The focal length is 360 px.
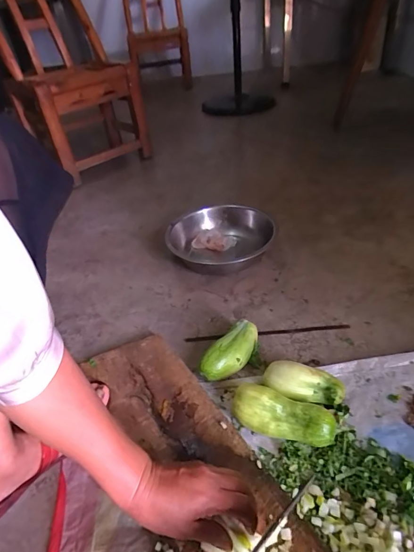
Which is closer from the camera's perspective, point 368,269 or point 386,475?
point 386,475

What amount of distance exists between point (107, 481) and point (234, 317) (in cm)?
40.2

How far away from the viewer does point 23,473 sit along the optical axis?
45.5 centimetres

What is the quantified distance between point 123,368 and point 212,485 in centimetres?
28.3

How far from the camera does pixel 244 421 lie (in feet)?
1.68

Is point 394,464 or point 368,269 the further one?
point 368,269

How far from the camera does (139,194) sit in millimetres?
1184

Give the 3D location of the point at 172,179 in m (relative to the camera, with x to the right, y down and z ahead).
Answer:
(-0.132, -0.366, 1.391)

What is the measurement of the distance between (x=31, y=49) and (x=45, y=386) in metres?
1.33

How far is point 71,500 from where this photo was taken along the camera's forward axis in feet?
1.56

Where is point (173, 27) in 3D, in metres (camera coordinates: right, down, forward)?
(-0.208, -1.553, 2.279)

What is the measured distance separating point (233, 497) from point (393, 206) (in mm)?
933

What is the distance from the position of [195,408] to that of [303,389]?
163mm

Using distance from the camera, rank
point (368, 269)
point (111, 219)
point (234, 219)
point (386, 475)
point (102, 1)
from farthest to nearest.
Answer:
point (102, 1) > point (111, 219) > point (234, 219) > point (368, 269) > point (386, 475)

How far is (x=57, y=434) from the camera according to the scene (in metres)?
0.34

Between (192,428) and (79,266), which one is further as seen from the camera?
(79,266)

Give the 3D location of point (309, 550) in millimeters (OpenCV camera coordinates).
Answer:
(111, 297, 395)

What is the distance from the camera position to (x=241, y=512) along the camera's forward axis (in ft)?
1.21

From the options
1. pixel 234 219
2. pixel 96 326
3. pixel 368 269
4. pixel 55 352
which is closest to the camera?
pixel 55 352

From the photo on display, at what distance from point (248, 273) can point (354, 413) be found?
37.0 centimetres

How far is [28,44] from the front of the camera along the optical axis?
4.004 feet

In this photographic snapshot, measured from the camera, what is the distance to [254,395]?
1.683 feet

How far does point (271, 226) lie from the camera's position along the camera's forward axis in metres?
0.88
